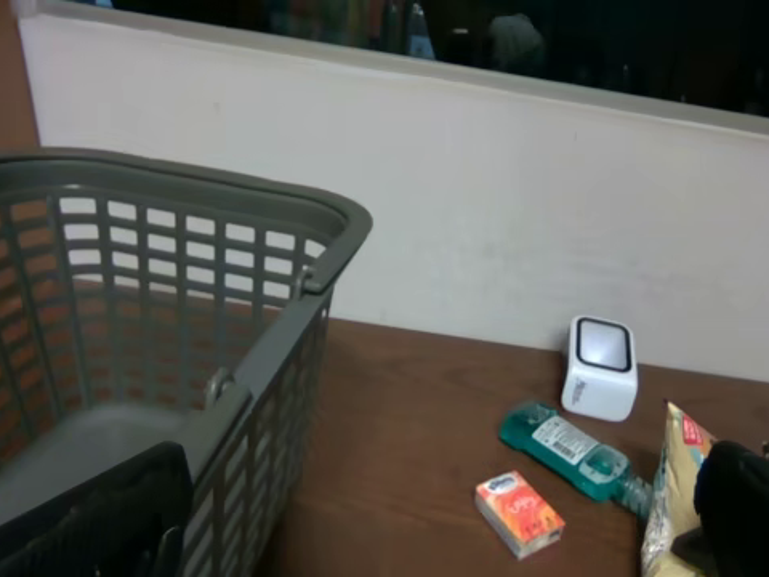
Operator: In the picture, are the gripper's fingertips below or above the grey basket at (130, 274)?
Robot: below
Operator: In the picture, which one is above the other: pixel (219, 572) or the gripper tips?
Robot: the gripper tips
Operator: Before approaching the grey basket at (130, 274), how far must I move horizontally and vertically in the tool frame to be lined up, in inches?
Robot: left 10.4 in, down 4.5 in
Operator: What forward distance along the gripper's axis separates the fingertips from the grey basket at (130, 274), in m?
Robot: 0.337 m
